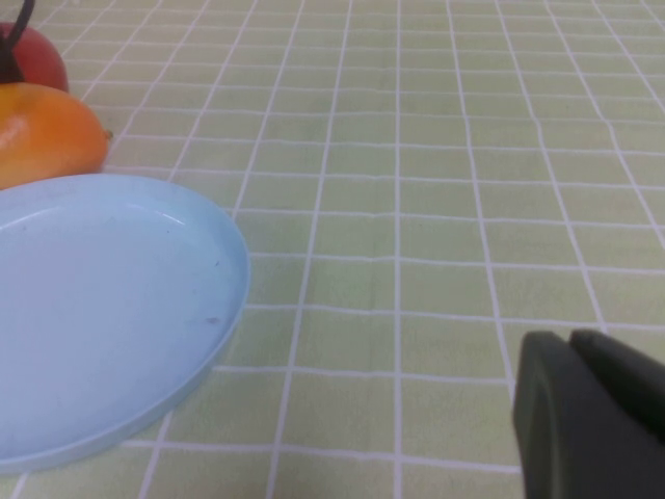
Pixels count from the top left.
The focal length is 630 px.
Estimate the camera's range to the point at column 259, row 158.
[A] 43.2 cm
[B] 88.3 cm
A
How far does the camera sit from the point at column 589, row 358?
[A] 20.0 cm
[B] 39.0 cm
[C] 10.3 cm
C
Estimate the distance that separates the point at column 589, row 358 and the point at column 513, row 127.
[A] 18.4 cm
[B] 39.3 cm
B
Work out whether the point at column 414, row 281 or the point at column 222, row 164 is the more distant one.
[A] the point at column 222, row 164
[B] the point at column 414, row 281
A
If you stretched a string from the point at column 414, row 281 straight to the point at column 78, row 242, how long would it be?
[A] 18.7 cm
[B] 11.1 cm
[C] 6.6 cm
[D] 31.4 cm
A
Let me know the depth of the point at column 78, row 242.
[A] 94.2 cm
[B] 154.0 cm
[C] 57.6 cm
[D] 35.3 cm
D
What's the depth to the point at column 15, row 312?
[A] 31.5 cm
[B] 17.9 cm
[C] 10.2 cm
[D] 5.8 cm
A
